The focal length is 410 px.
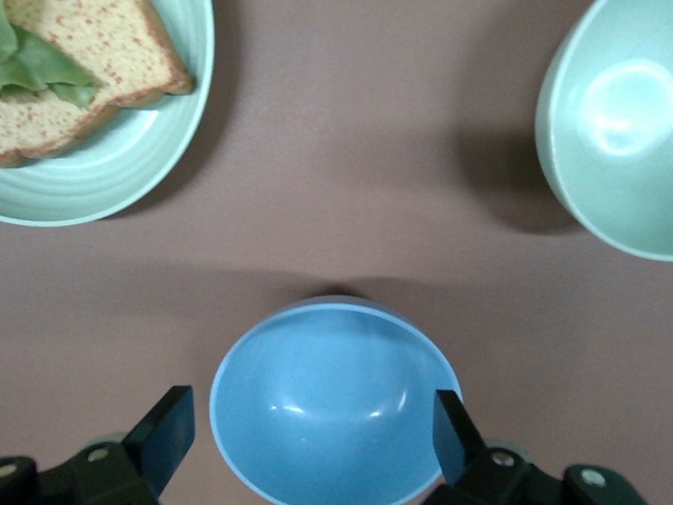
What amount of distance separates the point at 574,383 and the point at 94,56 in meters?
0.339

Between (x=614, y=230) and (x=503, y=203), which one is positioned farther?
(x=503, y=203)

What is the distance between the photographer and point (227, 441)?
0.738ft

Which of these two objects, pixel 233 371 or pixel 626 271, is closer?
pixel 233 371

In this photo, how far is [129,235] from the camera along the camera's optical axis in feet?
0.810

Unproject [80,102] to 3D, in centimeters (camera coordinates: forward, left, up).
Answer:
(20.0, 12.8, 7.6)

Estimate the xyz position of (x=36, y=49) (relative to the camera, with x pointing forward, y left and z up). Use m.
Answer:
(0.189, 0.142, 0.097)

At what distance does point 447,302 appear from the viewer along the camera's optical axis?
0.256 meters

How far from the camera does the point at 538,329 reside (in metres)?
0.260

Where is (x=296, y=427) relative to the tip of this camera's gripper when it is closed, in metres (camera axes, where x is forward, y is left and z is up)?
(0.097, 0.018, -0.048)

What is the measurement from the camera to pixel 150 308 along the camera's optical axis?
26.1 cm

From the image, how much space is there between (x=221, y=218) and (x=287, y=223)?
40 mm

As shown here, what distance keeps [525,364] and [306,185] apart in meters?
0.183

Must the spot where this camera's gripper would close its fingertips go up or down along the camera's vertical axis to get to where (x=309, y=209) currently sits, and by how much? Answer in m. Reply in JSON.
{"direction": "up", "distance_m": 0.090}

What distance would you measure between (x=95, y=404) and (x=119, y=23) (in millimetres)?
241

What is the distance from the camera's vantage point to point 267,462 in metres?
0.243

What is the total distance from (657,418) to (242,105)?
1.107 feet

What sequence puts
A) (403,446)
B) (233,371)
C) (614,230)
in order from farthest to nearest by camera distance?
1. (403,446)
2. (233,371)
3. (614,230)

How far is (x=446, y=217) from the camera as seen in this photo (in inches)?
9.48

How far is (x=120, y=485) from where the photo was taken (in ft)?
0.287

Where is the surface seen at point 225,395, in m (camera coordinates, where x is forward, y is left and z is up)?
(0.222, 0.062, -0.075)

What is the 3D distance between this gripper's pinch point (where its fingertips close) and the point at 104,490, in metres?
0.088

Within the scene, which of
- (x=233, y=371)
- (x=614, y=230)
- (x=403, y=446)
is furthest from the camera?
(x=403, y=446)

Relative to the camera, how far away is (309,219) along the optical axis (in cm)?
24.3

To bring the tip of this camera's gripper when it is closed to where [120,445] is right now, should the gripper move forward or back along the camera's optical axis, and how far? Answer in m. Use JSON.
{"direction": "back", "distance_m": 0.054}

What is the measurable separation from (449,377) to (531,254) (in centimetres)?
9.4

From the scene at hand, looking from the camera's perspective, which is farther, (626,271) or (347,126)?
(626,271)
